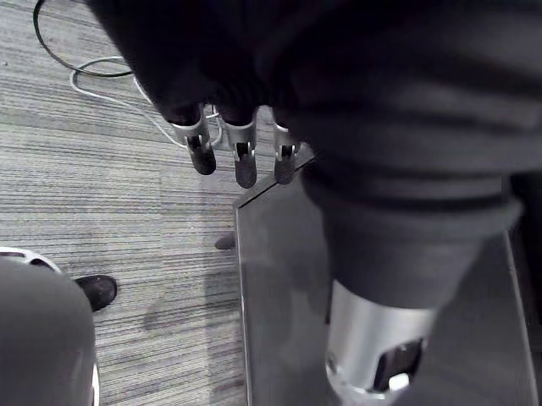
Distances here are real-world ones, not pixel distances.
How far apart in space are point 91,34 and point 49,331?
0.70 meters

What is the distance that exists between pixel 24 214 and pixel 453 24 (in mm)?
655

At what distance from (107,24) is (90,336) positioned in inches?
6.38

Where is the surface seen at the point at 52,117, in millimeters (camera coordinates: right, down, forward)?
(-451, -186, 511)

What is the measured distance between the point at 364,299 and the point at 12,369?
0.14 meters

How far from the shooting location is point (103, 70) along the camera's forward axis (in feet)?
1.85

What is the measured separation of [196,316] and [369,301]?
58.0 cm

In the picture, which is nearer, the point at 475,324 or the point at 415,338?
the point at 415,338

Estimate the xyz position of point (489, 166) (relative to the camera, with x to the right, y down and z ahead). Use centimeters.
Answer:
(4.1, -0.9, 4.9)

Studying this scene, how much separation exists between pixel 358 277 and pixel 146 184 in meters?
0.59

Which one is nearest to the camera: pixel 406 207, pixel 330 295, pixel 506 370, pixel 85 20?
pixel 406 207

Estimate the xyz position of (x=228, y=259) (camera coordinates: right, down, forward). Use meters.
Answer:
(-0.120, 0.118, 0.620)

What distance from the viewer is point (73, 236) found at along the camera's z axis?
497 millimetres

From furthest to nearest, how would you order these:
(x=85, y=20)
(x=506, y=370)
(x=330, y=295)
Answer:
(x=85, y=20) → (x=506, y=370) → (x=330, y=295)

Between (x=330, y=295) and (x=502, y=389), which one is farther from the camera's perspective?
(x=502, y=389)

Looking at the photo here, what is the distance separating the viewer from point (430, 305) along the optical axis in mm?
64

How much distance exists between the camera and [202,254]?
595mm

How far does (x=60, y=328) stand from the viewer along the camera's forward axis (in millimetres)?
125

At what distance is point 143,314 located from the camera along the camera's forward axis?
527 mm

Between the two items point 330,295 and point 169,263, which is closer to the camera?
point 330,295

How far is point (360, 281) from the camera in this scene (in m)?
0.07

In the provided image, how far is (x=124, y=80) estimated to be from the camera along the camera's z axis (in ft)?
1.91

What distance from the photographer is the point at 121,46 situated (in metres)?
0.07
